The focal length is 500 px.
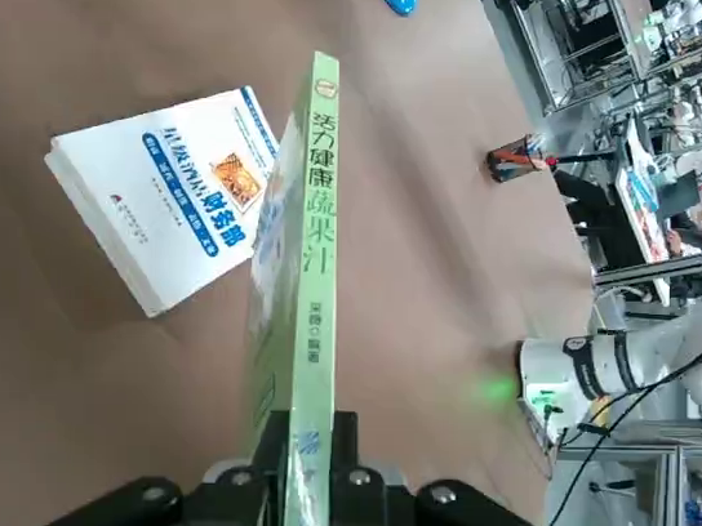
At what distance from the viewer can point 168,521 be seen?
10.0 centimetres

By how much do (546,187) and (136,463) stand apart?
129.3 centimetres

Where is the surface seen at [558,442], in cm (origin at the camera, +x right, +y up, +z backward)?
(44.6, -38.9, -107.2)

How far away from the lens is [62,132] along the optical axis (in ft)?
1.496

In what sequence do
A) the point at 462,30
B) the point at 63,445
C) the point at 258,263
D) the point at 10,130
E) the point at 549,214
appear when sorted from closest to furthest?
the point at 258,263
the point at 63,445
the point at 10,130
the point at 462,30
the point at 549,214

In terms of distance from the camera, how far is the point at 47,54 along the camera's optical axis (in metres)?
0.464

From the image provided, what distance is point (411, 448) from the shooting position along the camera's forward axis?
2.360 ft

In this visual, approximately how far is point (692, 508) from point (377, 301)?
1.543 meters

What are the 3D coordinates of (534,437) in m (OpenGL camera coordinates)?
(0.377, -0.359, -1.019)

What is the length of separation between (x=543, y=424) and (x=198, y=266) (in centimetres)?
83.4

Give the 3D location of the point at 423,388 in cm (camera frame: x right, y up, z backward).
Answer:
(11.3, -19.6, -77.7)

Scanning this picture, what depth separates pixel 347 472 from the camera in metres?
0.111

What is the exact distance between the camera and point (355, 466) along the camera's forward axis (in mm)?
113

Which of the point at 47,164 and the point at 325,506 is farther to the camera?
the point at 47,164

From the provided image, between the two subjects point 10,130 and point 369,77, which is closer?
point 10,130

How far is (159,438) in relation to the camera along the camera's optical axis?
45.5 cm

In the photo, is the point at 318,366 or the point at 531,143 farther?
the point at 531,143

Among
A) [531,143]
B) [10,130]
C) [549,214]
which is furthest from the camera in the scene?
[549,214]

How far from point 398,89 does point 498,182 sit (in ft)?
1.251

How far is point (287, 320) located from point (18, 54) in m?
0.446

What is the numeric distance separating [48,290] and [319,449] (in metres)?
0.379

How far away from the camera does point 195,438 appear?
0.480 metres

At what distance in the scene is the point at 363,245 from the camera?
2.449 ft
